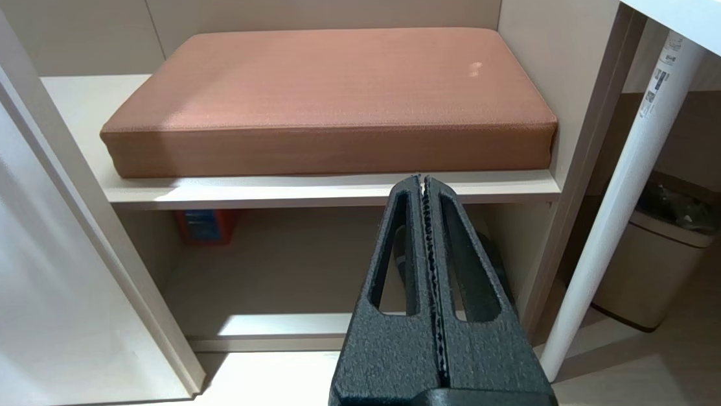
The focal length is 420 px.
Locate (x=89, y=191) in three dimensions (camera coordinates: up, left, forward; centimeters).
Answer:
(1.5, 35.1, 55.1)

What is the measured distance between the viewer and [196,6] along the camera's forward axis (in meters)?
0.94

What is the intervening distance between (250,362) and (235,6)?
78.0 cm

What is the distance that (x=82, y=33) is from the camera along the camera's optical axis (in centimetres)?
98.7

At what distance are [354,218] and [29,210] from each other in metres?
0.71

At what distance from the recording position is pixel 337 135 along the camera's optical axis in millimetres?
619

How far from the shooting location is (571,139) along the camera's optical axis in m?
0.56

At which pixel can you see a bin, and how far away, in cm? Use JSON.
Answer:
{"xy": [657, 250], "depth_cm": 75.8}

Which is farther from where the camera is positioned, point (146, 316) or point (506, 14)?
point (506, 14)

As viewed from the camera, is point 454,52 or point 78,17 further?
point 78,17

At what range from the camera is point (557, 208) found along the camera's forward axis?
0.62m

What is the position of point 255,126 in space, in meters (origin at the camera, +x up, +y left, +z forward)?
(0.112, 0.154, 0.622)

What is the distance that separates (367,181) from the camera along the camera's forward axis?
2.106ft

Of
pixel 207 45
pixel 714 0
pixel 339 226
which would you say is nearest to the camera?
pixel 714 0

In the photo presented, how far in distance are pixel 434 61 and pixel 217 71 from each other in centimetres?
40.0

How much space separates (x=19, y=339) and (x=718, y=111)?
1.66 metres

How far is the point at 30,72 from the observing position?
1.549 feet

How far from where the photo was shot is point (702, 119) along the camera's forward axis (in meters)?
1.09
